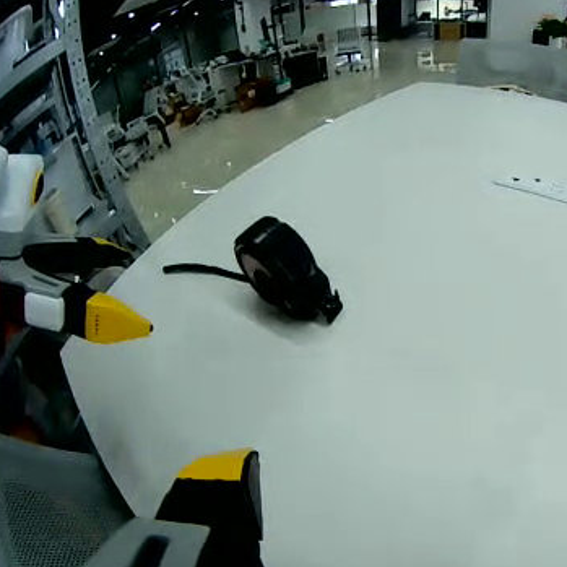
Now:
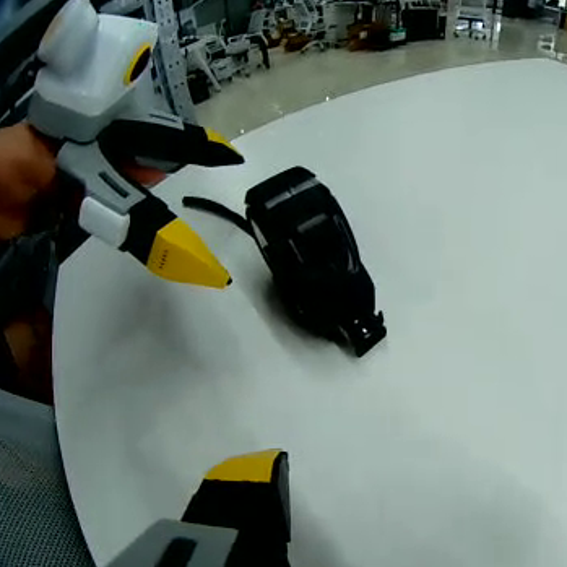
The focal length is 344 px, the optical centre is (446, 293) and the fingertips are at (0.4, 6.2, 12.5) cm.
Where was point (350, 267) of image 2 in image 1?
[310, 272]
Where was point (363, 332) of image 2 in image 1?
[327, 307]
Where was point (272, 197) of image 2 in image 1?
[256, 236]
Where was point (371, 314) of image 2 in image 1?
[330, 295]
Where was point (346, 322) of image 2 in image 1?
[318, 304]
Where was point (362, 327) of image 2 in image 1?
[326, 305]
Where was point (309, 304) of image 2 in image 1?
[293, 297]
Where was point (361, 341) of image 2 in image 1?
[329, 312]
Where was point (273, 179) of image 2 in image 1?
[253, 226]
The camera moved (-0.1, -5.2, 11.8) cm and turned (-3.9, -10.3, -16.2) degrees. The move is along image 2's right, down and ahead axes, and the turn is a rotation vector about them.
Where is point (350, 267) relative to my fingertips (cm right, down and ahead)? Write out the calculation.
Match in image 1: (310, 272)
Lens distortion: too large to triangulate
Depth: about 17.7 cm
Right of the camera: about -5.1 cm
Down from the camera: about -1.4 cm
Offset = (right, down, depth) - fingertips = (-5.1, -1.4, 17.7) - (0.4, 6.2, 12.5) = (-5.5, -7.6, 5.2) cm
Between the fingers? no
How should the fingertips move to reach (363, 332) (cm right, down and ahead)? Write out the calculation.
Match in image 1: (327, 307)
Lens distortion: small
Without the rotation = (327, 307) rotated by (3.9, 10.3, 16.2) degrees = (396, 260)
Shift in y = 260 - 332 = -72 px
Pixels from centre = 260 - 293 = -33 px
Depth = (focal length * move down - pixels from centre * move ahead) / shift = (344 * (-5.2) - (-33) * 11.8) / (-72) = (-1788.8 - (-389.4)) / (-72) = -1399.4 / (-72) = 19.4 cm
Right of the camera = (x - centre x) * depth / focal length = (363 - 446) * 19.4 / 344 = -4.7 cm
Down from the camera = (y - centre y) * depth / focal length = (332 - 293) * 19.4 / 344 = 2.2 cm
Offset = (right, down, depth) - fingertips = (-4.7, 2.2, 19.4) - (0.4, 6.2, 12.5) = (-5.1, -4.0, 6.9) cm
Between the fingers? no
